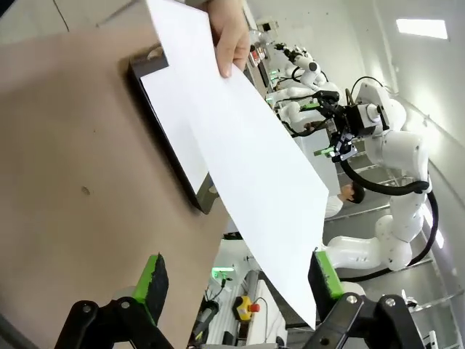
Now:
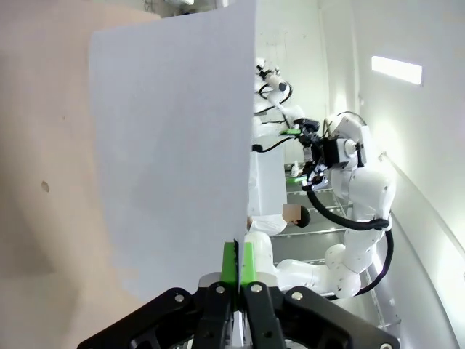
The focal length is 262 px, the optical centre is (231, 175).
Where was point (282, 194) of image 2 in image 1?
[333, 174]
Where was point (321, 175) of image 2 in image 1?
[349, 144]
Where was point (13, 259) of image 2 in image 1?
[61, 254]
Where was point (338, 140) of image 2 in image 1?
[359, 106]
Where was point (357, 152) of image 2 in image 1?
[379, 115]
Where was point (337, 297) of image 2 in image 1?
[391, 270]
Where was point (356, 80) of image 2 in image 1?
[387, 47]
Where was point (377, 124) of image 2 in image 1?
[415, 89]
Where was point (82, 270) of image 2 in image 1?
[127, 261]
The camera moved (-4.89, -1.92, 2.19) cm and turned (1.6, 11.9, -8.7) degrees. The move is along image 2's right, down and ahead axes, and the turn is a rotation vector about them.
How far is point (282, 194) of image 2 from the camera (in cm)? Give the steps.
In image 1: (333, 174)
Lens distortion: too large to triangulate
Depth: about 248.6 cm
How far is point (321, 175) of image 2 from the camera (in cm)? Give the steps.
In image 1: (349, 144)
Lens distortion: too large to triangulate
Depth: about 54.1 cm
